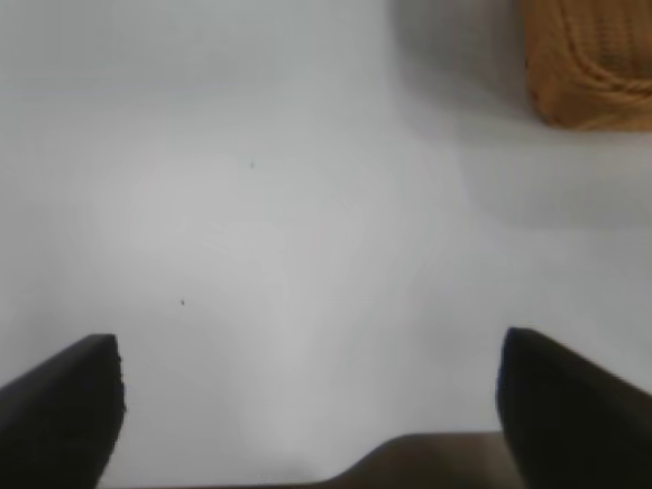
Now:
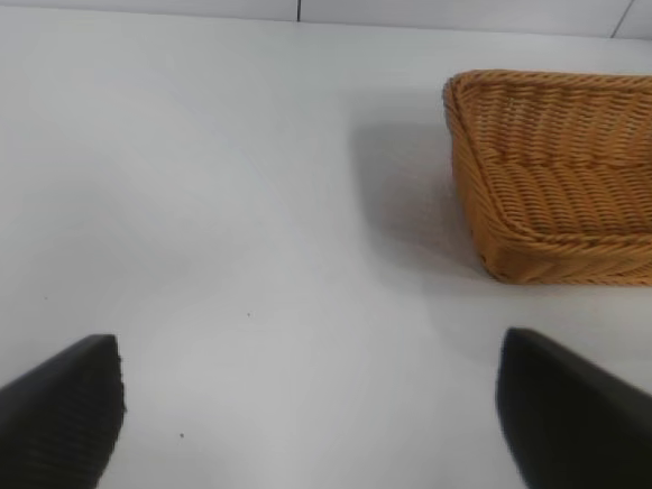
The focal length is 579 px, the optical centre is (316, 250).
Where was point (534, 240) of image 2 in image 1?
[611, 88]
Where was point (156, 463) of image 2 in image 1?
[155, 326]
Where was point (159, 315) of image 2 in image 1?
[150, 157]
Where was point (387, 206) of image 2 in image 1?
[424, 20]
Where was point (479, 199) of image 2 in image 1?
[547, 24]
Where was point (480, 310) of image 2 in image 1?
[522, 160]
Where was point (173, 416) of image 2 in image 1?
[170, 275]
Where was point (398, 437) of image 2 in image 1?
[416, 305]
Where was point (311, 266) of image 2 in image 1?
[327, 99]
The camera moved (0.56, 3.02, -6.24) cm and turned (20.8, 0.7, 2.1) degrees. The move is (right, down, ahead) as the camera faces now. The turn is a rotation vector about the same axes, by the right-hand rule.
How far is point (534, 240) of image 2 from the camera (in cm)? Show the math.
Match in image 1: (611, 88)
Lens distortion: small
With the camera's turn undone = (611, 88) rotated by (-20.8, -0.7, -2.1) degrees = (590, 293)
Disparity in x = 590 - 534 = 56 px
Pixels from centre = 590 - 316 = 274 px
Depth = (focal length · move right - pixels from centre · move ahead) / disparity = (579 · 0.56 - 274 · (-6.24)) / 56 = (324.24 - (-1709.76)) / 56 = 2034 / 56 = 36.3 cm
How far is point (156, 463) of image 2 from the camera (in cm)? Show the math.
Match in image 1: (155, 326)
Lens distortion: small
With the camera's turn undone = (155, 326) rotated by (-20.8, -0.7, -2.1) degrees = (134, 569)
Disparity in y = 569 - 463 = 106 px
Pixels from centre = 569 - 250 = 319 px
Depth = (focal length · move down - pixels from centre · move ahead) / disparity = (579 · 3.02 - 319 · (-6.24)) / 106 = (1748.58 - (-1990.56)) / 106 = 3739.14 / 106 = 35.3 cm
